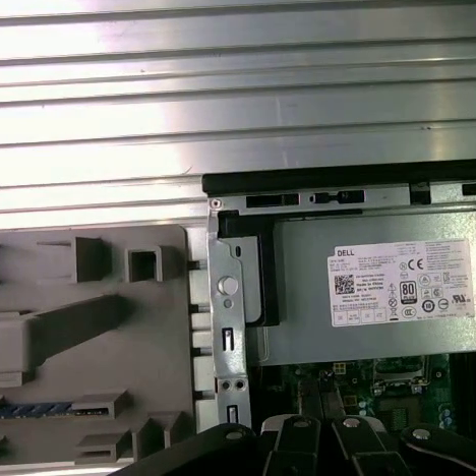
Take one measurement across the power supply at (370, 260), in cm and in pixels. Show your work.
True size ≈ 9.0 cm
Endpoints: (365, 189), (377, 357)
Size in pixels = √((377 − 365)² + (357 − 189)²) = 168 px
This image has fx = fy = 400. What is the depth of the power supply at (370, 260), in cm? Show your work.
Depth = focal length × true size / size in pixels = 400 × 9.0 / 168 = 21.4 cm
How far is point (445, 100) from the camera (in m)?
0.381
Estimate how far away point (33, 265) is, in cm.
36.4
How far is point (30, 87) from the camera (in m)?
0.376
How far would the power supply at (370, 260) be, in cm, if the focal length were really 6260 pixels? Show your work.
Depth = focal length × true size / size in pixels = 6260 × 9.0 / 168 = 335.4 cm
